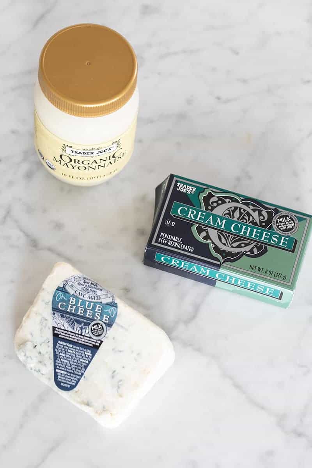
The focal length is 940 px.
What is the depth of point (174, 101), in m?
0.835
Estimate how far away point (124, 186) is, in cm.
80.5
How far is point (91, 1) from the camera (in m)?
0.857
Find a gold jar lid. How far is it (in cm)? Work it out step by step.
Pixel: (87, 70)
Edges: (39, 64), (136, 75)
Span in the image = sqrt((136 - 39)^2 + (75 - 64)^2) = 98 px
Real span ≈ 7.2 cm
Depth = focal length * real span / span in the image = 940 * 7.2 / 98 = 69.1 cm
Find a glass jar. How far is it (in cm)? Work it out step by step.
Pixel: (85, 103)
Edges: (82, 184), (89, 25)
Span in the image = sqrt((89 - 82)^2 + (184 - 25)^2) = 159 px
Real span ≈ 11.8 cm
Depth = focal length * real span / span in the image = 940 * 11.8 / 159 = 69.8 cm
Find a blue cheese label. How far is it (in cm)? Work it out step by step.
Pixel: (79, 327)
Edges: (65, 390), (89, 278)
Span in the image = sqrt((89 - 65)^2 + (390 - 278)^2) = 115 px
Real span ≈ 8.9 cm
Depth = focal length * real span / span in the image = 940 * 8.9 / 115 = 72.7 cm
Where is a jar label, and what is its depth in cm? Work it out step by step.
Pixel: (83, 155)
Edges: (37, 152), (130, 157)
Span in the image = sqrt((130 - 37)^2 + (157 - 152)^2) = 93 px
Real span ≈ 7.3 cm
Depth = focal length * real span / span in the image = 940 * 7.3 / 93 = 73.8 cm
